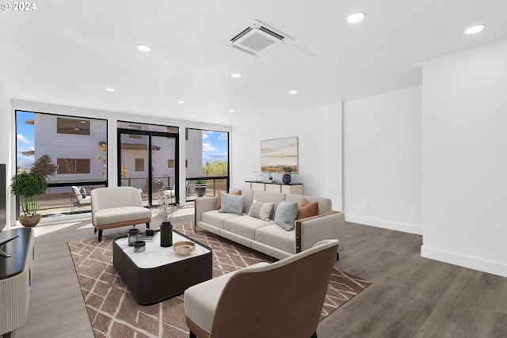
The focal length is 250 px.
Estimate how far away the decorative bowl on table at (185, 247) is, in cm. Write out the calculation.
Edges: (172, 248), (195, 248)
Real size ≈ 23.3 cm
Size in the image = 195 − 172 = 23 px
Depth = focal length × real size / size in the image = 250 × 23.3 / 23 = 253.3 cm
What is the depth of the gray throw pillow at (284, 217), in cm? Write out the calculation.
Edges: (286, 201), (286, 231)
Real size ≈ 38.1 cm
Size in the image = 231 − 201 = 30 px
Depth = focal length × real size / size in the image = 250 × 38.1 / 30 = 317.5 cm
